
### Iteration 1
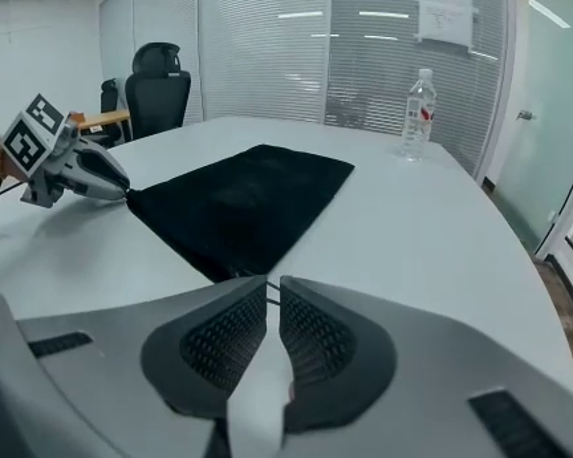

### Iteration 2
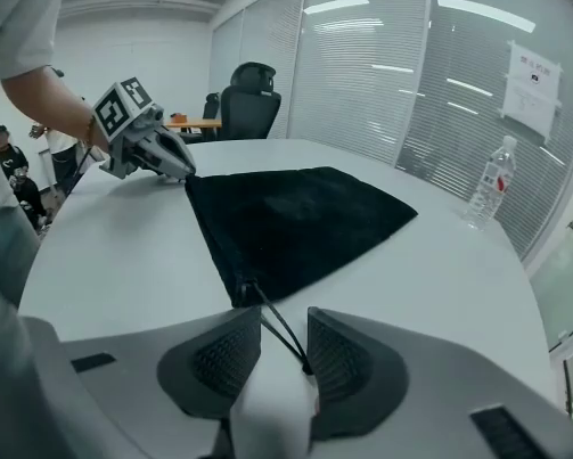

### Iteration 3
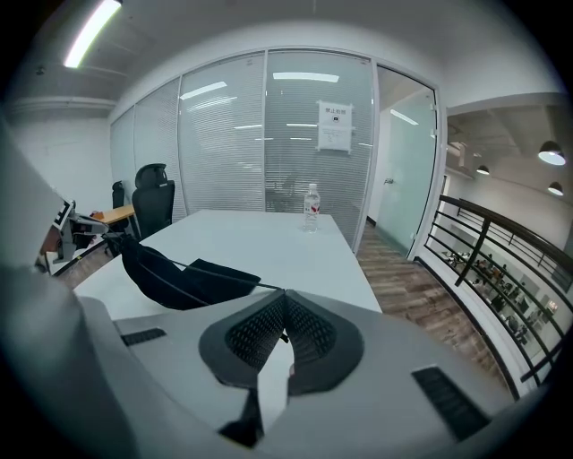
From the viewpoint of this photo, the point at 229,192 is 140.7 cm away.
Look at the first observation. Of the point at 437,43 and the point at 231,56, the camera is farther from the point at 231,56.
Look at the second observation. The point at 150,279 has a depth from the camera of 12.7 cm.
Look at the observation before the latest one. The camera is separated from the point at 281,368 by 9.2 cm.
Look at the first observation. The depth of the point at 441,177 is 38.3 cm.
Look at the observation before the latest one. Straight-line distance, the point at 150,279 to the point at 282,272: 12.0 cm.
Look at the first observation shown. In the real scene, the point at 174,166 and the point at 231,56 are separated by 135.0 cm, point to point.
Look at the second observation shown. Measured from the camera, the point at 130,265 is 13.2 cm away.
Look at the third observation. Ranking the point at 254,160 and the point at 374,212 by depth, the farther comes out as the point at 374,212.
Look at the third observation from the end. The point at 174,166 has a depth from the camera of 37.3 cm.
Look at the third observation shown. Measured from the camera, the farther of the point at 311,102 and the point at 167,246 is the point at 311,102.
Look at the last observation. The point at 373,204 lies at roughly 239.1 cm from the camera.
